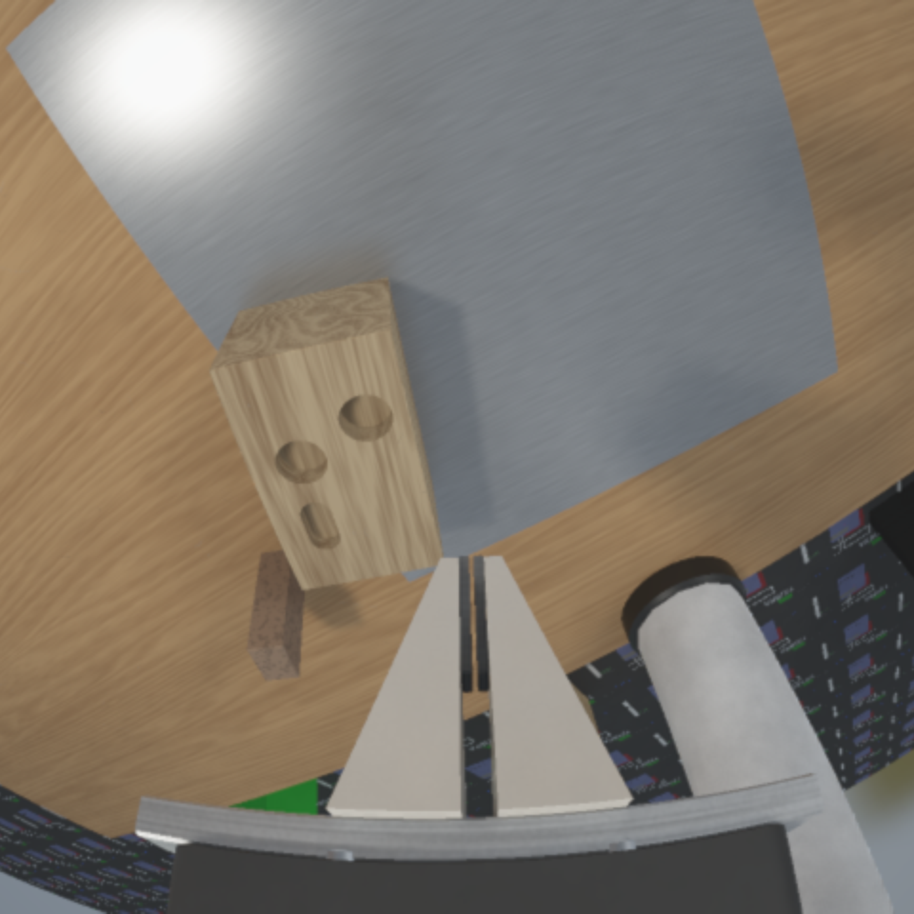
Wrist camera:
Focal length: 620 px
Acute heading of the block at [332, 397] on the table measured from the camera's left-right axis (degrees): 81°
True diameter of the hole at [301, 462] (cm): 2.1 centimeters
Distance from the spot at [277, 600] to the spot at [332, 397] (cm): 13.6 centimeters
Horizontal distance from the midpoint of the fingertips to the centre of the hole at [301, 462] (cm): 7.6 centimeters
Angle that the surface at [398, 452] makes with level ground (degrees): 0°
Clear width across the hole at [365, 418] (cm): 2.0 centimeters
